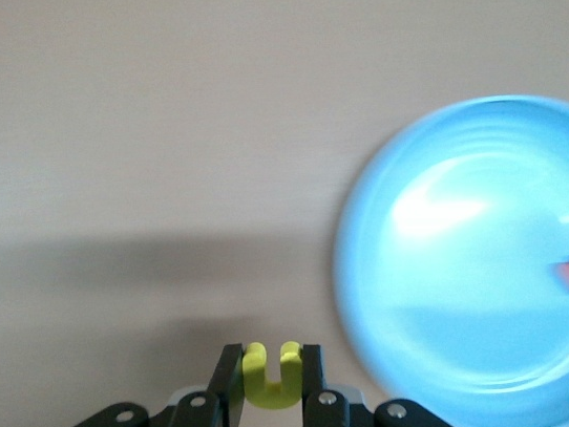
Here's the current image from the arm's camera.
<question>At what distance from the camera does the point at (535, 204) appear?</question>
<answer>Maybe 24.4 centimeters.</answer>
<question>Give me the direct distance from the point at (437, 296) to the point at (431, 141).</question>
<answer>Approximately 9.3 centimeters.</answer>
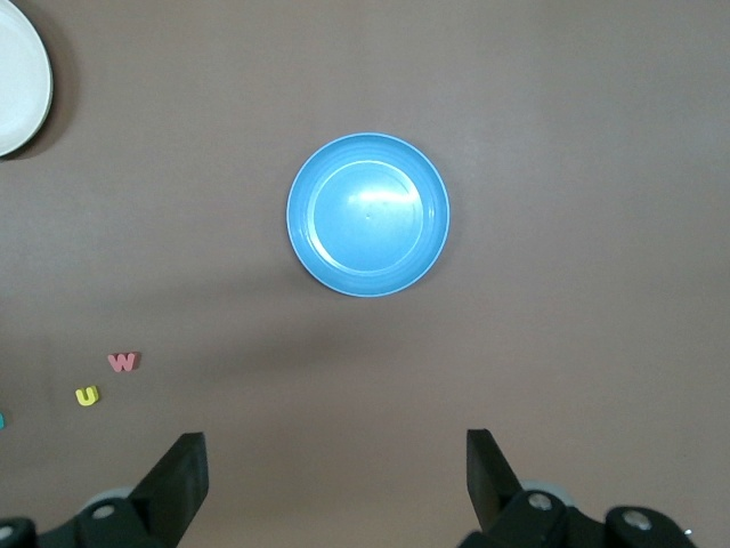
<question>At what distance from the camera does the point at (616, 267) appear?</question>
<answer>Maybe 56.1 centimeters.</answer>
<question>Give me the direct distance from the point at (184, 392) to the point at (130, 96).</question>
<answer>Approximately 38.4 centimeters.</answer>
